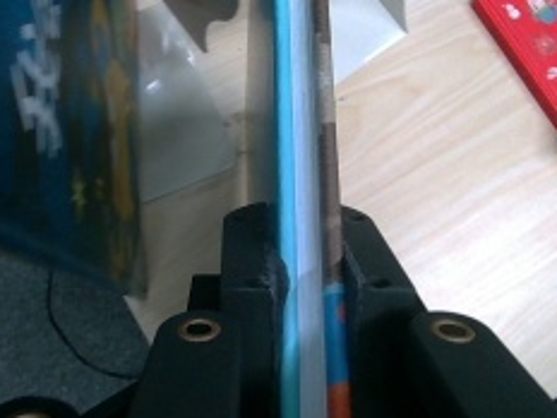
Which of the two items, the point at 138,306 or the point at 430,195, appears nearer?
the point at 138,306

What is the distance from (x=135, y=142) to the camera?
13.11 inches

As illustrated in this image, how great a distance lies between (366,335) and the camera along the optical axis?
3.12 inches

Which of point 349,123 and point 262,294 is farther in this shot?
point 349,123

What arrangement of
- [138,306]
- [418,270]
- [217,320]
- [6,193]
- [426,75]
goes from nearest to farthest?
[217,320], [6,193], [138,306], [418,270], [426,75]

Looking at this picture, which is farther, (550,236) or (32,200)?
(550,236)

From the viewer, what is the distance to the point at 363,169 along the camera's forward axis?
39.0 cm

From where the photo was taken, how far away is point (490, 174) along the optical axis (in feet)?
1.335

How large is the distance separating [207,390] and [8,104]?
8.8cm

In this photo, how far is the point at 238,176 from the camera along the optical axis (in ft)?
1.225

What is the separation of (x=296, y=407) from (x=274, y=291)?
1.7cm

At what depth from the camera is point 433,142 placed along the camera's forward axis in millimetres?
404

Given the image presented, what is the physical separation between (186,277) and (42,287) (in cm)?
67.9

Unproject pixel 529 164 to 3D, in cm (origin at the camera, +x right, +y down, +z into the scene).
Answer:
(19.3, -3.4, 41.5)

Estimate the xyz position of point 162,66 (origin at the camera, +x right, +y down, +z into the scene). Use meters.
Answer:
(-0.086, -0.105, 0.380)

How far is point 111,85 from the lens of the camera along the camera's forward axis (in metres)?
0.254

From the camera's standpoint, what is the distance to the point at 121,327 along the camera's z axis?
924mm

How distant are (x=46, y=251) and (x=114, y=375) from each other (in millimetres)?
849

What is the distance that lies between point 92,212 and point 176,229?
0.536 ft

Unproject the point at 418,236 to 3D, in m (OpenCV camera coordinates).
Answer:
(0.101, 0.020, 0.386)

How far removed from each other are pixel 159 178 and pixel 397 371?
0.303 m

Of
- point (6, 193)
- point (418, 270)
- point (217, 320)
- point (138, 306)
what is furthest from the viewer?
point (418, 270)

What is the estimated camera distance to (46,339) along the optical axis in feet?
2.939
